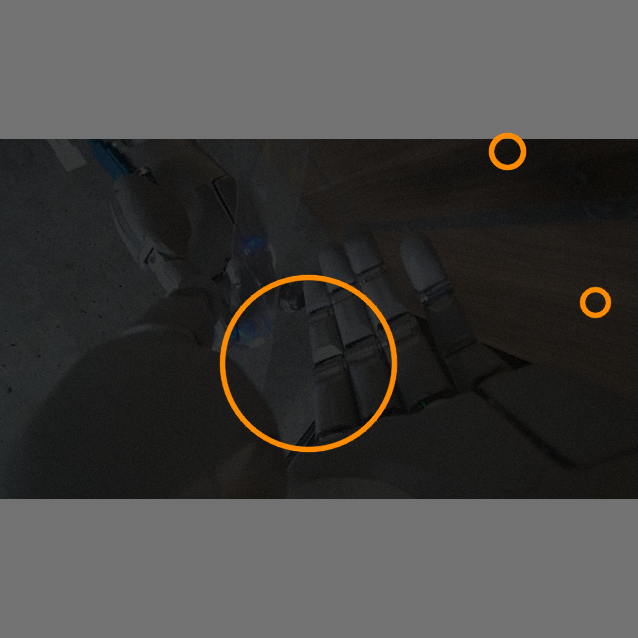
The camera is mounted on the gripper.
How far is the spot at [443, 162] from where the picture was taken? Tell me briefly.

Roughly 30.9 cm from the viewpoint.

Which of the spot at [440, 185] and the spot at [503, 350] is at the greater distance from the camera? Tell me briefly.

Farther: the spot at [503, 350]

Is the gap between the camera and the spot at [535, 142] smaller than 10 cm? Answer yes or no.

no

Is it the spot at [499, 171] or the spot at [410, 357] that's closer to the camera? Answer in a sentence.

The spot at [410, 357] sits closer.

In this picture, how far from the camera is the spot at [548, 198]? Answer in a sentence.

I'd say 24.3 cm.

